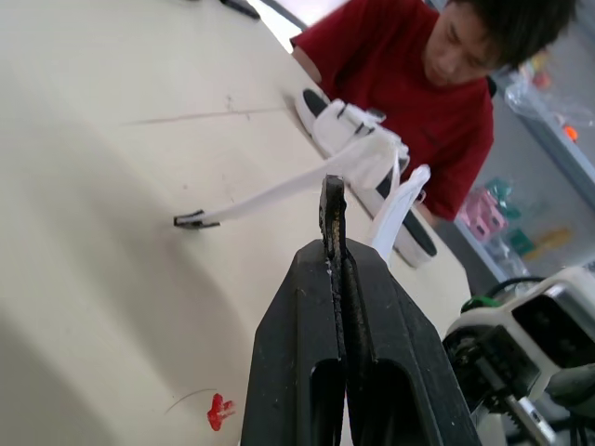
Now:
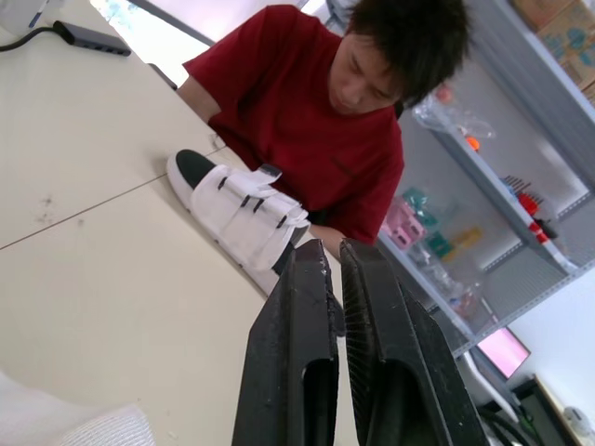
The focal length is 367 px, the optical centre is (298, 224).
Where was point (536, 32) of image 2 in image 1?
out of view
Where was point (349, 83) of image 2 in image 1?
[445, 53]
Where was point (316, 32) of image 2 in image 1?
[416, 7]
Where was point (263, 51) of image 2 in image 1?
[365, 25]
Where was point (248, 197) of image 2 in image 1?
[362, 125]
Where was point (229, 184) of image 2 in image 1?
[347, 113]
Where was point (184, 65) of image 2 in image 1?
[291, 39]
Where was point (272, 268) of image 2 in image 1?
[376, 188]
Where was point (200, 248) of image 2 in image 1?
[320, 162]
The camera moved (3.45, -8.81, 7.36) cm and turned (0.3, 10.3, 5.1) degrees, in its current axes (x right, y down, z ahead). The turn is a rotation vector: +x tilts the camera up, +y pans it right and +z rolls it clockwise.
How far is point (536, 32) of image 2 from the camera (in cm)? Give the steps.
In image 1: out of view, so can't triangulate
Depth by eye ≈ 115.6 cm
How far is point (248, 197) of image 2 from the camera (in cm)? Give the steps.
In image 1: (362, 125)
Lens distortion: small
Without the rotation = (362, 125) rotated by (-0.3, -10.3, -5.1) degrees = (287, 126)
Shift in y = 126 - 197 = -71 px
Pixels from centre = 126 - 224 = -98 px
Depth = (focal length · move down - pixels from centre · move ahead) / shift = (367 · (-8.81) - (-98) · 7.36) / (-71) = (-3233.27 - (-721.28)) / (-71) = -2511.99 / (-71) = 35.4 cm
